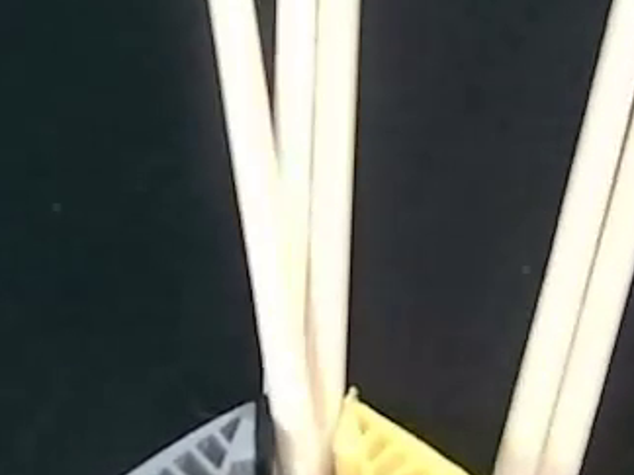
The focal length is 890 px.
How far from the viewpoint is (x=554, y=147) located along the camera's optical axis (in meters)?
0.123

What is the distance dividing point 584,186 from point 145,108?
0.061m

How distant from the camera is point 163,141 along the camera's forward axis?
126 mm

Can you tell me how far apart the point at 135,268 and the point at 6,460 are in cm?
3.4

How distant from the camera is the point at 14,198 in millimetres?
125

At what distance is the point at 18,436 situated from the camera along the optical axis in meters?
0.128

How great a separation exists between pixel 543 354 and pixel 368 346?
0.025 m

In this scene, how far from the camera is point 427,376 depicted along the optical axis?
0.126 metres

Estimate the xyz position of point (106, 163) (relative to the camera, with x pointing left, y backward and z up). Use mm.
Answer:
(29, -125, 10)

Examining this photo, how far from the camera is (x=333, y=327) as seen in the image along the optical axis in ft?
0.414

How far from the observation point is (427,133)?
0.404 ft

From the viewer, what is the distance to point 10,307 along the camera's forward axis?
0.414ft

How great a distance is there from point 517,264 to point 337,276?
0.025 m

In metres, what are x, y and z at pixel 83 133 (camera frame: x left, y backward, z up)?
(0.032, -0.125, 0.014)

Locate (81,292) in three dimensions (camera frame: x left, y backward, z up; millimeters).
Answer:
(34, -127, -8)

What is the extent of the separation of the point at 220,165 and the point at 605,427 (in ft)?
0.215

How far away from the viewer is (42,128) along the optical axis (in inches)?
4.90
